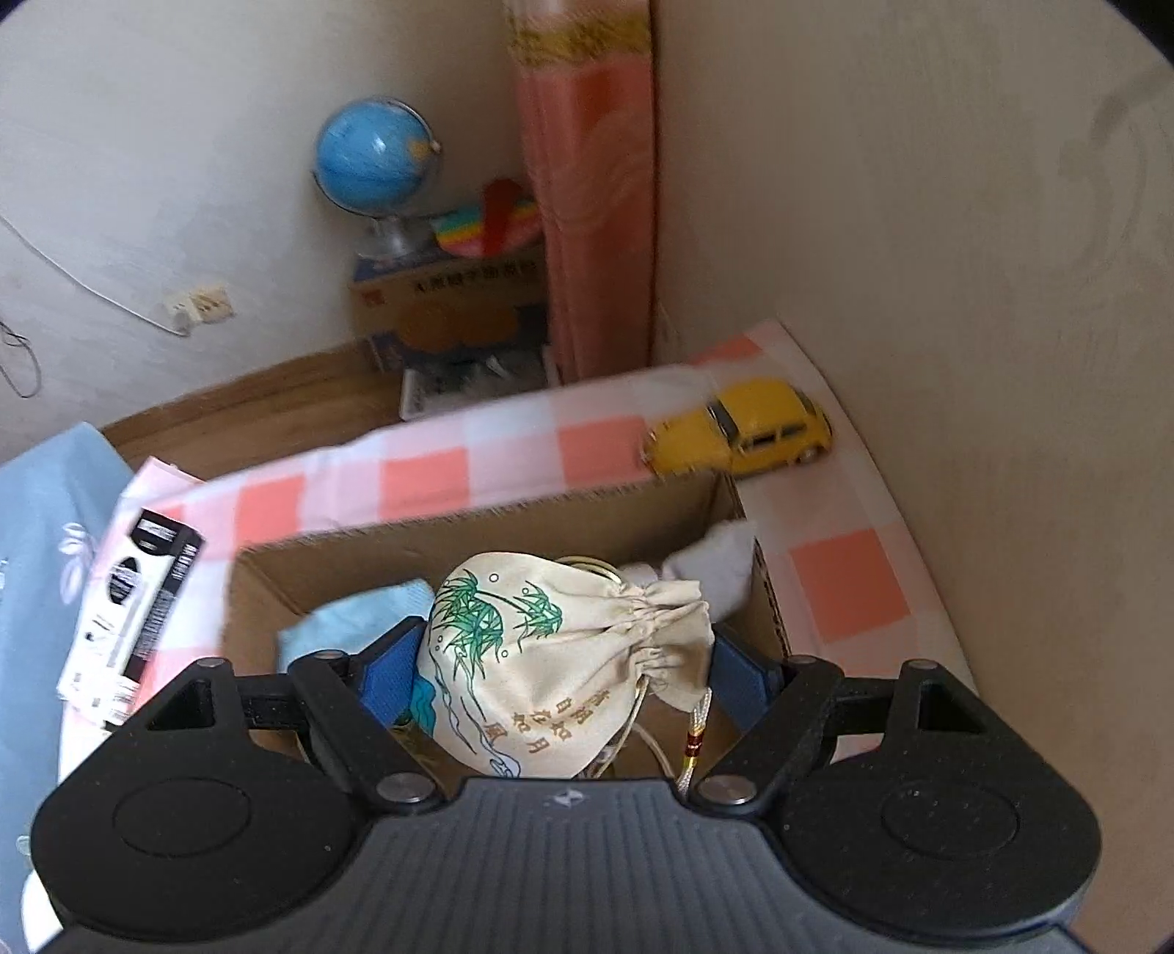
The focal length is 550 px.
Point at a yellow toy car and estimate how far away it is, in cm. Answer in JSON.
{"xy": [760, 425], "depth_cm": 28.1}
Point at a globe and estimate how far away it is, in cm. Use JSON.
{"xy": [376, 150], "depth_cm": 66.1}
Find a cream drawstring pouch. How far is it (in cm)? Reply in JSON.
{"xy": [540, 657], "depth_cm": 11.9}
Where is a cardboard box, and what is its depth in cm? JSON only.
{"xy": [430, 306], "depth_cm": 86.2}
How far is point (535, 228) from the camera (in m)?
0.81
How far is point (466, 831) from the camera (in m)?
0.05
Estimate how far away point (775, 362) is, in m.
0.36
